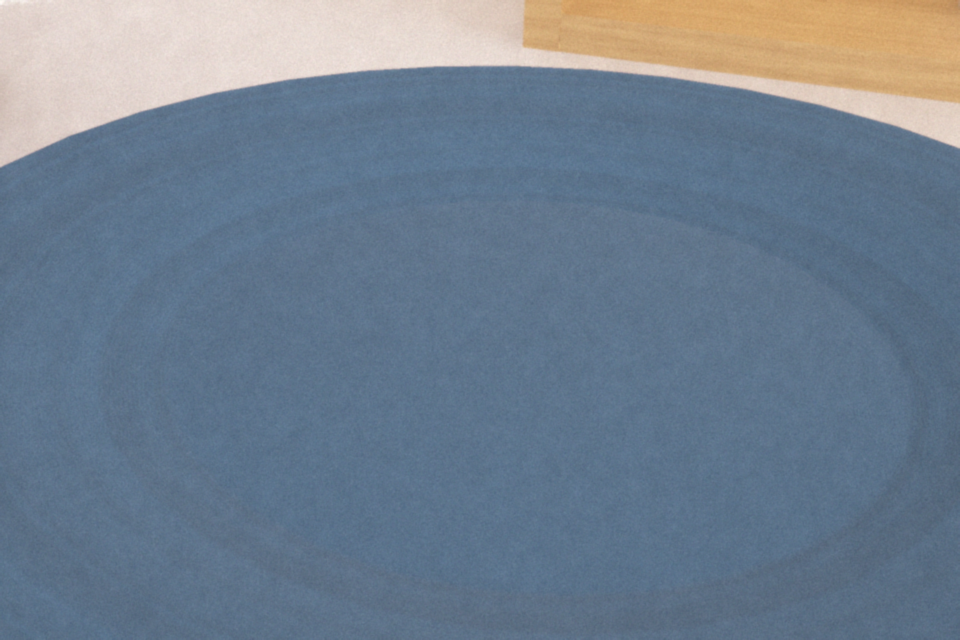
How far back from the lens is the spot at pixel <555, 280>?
24.7 centimetres
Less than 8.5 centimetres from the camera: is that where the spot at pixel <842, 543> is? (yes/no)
No
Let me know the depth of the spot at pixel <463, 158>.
29.3 centimetres
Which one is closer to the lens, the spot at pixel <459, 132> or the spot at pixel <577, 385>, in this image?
The spot at pixel <577, 385>
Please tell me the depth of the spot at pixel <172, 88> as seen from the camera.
36.2 centimetres
